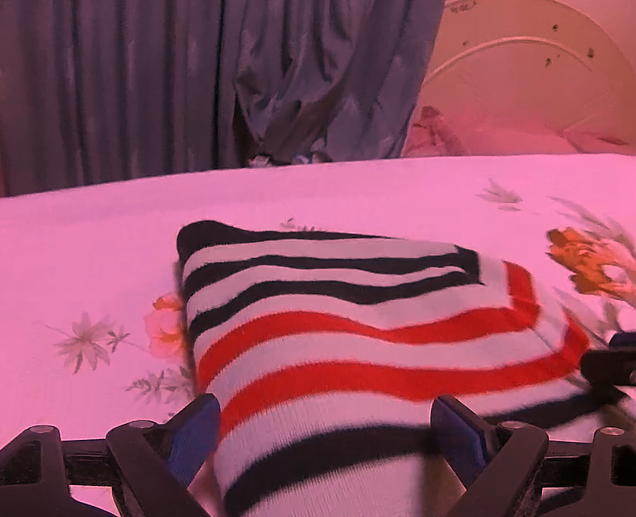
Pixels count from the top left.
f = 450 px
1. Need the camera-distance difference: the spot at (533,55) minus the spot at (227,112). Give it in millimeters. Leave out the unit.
224
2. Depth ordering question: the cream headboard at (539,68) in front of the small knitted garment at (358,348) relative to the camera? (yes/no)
no
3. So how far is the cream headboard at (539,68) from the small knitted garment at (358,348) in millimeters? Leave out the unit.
1893
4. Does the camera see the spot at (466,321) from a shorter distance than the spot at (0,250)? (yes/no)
yes
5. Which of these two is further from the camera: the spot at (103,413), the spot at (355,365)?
spot at (103,413)
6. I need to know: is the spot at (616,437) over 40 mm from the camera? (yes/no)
yes
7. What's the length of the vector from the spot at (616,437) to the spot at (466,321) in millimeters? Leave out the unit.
148
